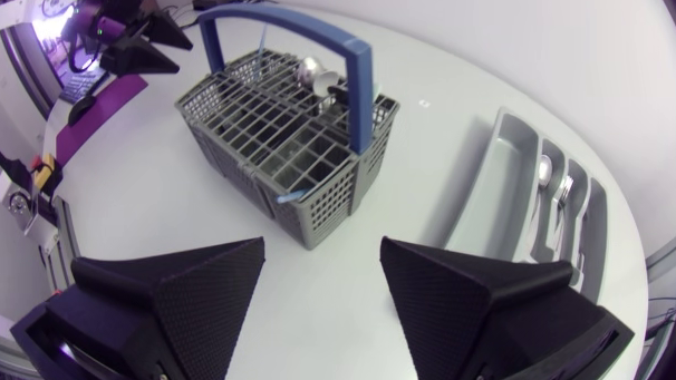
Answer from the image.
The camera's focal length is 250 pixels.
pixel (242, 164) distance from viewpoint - 19.4 centimetres.
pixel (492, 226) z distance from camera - 29.6 centimetres.
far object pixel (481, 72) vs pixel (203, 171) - Pixel (481, 72).
